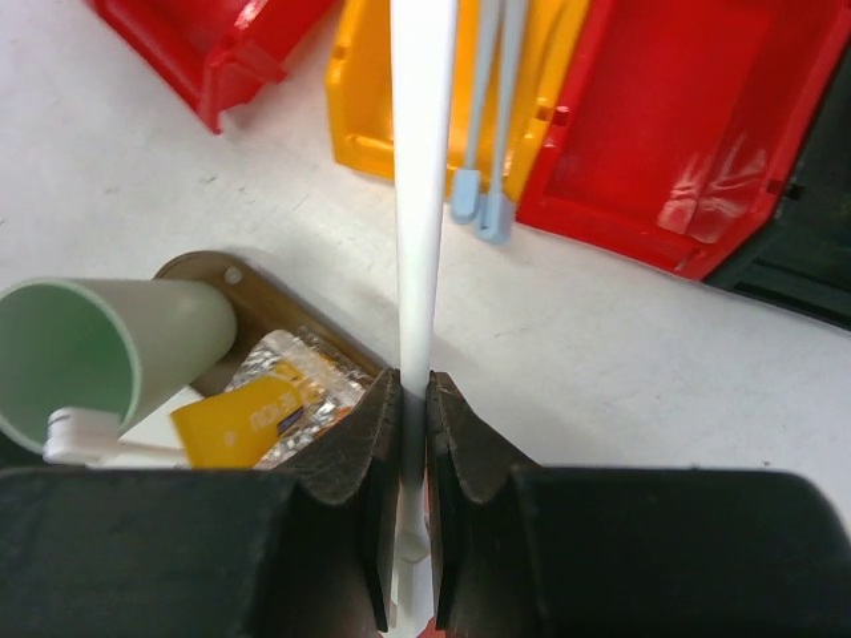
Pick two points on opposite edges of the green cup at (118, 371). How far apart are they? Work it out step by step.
Actual size ≈ 7.3 cm
Opposite edges: (118, 279), (118, 423)
Size in the image = 423 - 279 = 144 px
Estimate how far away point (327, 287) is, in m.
0.382
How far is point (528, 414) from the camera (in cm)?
37.8
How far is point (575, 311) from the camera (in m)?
0.361
